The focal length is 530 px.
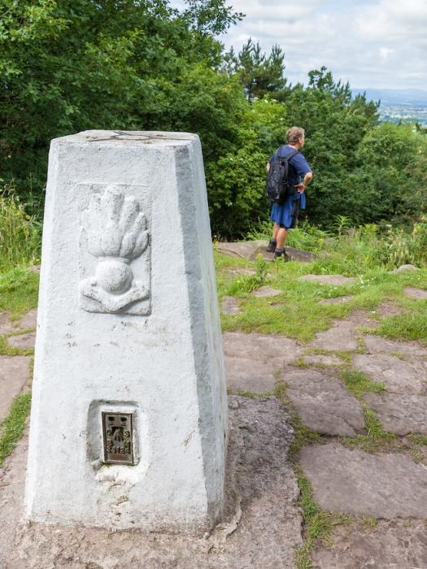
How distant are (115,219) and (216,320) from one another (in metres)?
0.69

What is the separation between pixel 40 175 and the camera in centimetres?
789

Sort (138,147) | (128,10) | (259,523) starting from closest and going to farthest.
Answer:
(138,147) < (259,523) < (128,10)

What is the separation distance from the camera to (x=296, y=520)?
198 cm

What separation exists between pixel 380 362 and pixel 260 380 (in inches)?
31.5

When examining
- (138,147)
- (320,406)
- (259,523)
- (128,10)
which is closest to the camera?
(138,147)

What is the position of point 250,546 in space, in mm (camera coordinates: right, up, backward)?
(131, -919, -1858)

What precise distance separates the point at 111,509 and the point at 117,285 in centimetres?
85

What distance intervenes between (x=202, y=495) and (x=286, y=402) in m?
1.07

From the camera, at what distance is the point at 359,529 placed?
6.47ft

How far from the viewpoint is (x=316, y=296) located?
4.36m

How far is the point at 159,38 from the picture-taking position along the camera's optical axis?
9.42 m

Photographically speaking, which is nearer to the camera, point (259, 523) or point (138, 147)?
point (138, 147)

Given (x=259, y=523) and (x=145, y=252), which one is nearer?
(x=145, y=252)

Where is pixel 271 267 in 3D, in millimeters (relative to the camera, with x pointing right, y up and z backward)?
(602, 174, -5531)

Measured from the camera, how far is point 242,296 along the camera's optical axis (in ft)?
14.5

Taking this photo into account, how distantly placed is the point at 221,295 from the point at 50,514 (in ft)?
8.96

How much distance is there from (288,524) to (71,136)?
1.57 m

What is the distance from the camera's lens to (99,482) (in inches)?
74.2

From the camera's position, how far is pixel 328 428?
2605 millimetres

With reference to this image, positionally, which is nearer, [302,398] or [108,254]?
[108,254]

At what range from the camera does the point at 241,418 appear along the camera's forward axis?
104 inches

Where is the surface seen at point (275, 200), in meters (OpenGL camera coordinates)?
(0.69, 0.94, -5.92)
